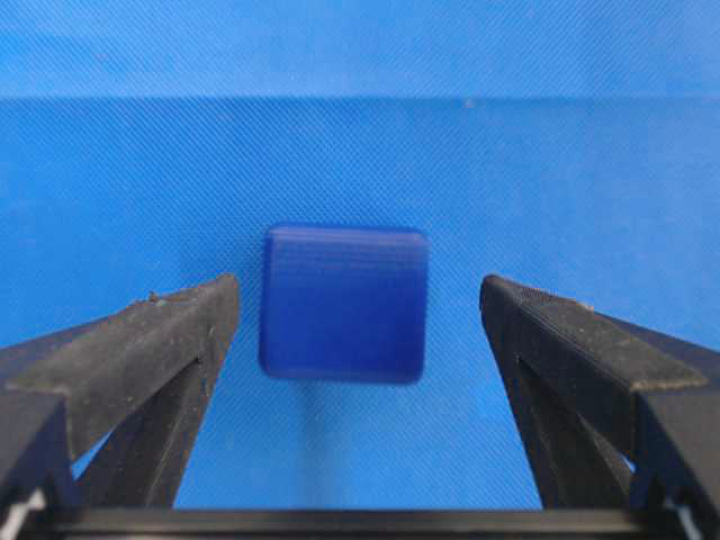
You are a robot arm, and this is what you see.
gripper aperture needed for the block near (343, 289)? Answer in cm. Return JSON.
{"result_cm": 4.0}
